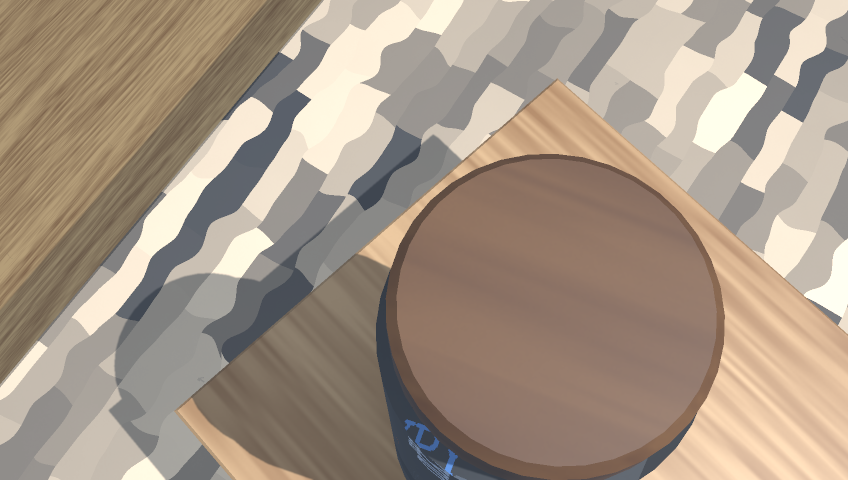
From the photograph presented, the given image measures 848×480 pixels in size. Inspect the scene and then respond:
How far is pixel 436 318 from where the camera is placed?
6.49 inches

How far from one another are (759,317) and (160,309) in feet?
0.841

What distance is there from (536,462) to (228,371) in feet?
0.549

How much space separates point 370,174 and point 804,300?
0.210 m

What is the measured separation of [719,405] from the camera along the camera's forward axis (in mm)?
298

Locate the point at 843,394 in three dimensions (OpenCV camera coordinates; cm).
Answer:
(13.4, 4.9, 29.9)

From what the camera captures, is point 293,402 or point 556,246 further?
point 293,402

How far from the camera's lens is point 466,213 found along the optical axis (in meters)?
0.172

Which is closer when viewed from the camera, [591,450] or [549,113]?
[591,450]

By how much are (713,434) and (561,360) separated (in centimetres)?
15.4

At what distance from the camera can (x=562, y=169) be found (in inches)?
6.89

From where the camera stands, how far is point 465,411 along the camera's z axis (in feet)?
0.522

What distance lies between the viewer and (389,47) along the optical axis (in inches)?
18.57

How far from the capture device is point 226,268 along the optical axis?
0.431 meters

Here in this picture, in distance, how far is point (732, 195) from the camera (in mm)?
443

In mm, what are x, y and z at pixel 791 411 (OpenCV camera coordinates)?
(116, 54, 297)

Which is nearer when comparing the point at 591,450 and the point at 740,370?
the point at 591,450
